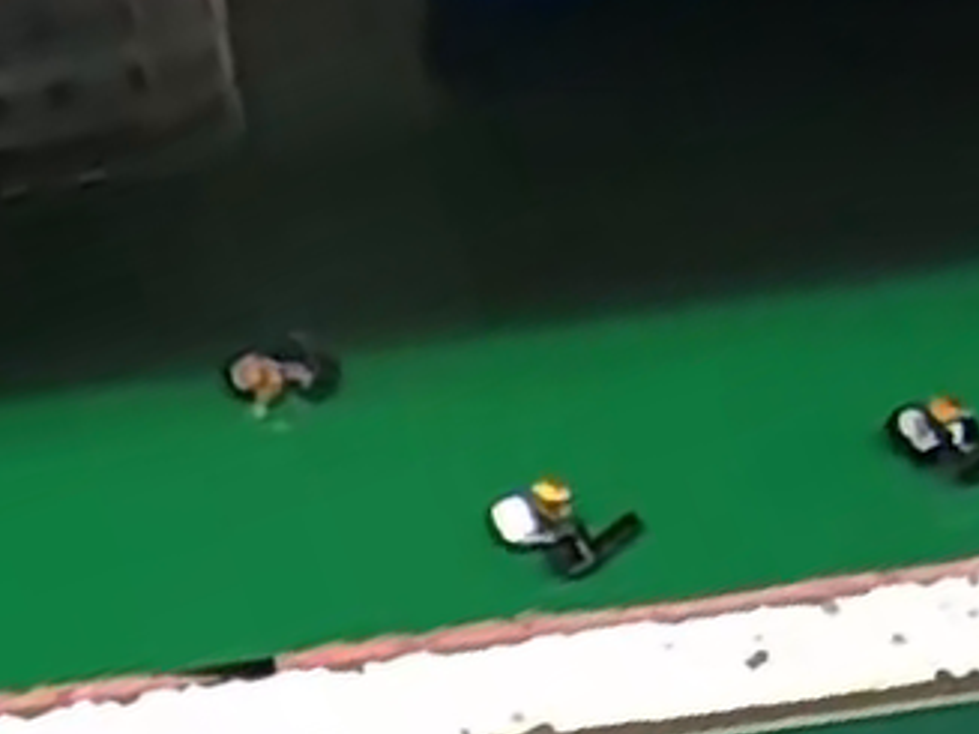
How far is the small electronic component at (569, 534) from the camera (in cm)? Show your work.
Endpoints: (493, 501), (620, 554)
Physical size ≈ 3.9 cm
Size in pixels = √((620 - 493)² + (554 - 501)²) = 138 px
Focal length ≈ 1950 px
Distance from the camera = focal length · physical size / size in pixels = 1950 · 3.9 / 138 = 55.1 cm
